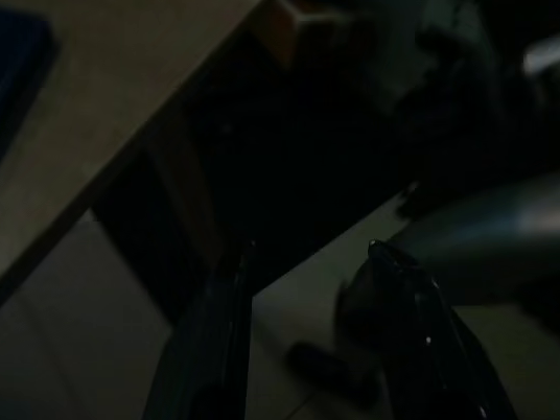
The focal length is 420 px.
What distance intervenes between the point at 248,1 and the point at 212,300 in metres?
0.177

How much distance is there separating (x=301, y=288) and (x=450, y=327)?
891mm

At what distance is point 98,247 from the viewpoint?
0.886m

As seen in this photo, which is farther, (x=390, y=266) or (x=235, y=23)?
(x=235, y=23)

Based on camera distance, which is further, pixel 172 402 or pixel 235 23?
pixel 235 23

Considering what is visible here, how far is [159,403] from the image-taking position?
0.063 meters

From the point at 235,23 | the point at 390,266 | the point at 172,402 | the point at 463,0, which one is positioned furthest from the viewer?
the point at 463,0

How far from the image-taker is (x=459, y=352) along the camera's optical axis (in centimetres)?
7.0

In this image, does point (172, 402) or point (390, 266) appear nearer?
point (172, 402)

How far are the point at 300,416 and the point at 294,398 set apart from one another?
0.033m

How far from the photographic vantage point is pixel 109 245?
0.895 m

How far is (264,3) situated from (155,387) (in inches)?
7.95

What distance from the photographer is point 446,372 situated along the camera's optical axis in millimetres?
67

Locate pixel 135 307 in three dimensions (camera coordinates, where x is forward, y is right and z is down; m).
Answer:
(0.833, -0.287, 0.194)

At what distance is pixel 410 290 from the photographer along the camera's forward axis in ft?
0.269

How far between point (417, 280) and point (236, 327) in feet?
0.122

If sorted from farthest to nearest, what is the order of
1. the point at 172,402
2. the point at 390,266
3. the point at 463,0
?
the point at 463,0 → the point at 390,266 → the point at 172,402

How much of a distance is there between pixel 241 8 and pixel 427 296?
0.575 ft

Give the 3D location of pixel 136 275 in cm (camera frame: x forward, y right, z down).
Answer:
(87.6, -29.9, 13.7)

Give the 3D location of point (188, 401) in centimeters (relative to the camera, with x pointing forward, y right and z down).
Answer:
(6.2, -1.3, 2.8)

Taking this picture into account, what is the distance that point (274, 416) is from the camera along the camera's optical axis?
2.562ft

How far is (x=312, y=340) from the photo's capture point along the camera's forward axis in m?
0.886

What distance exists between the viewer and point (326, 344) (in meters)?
0.888
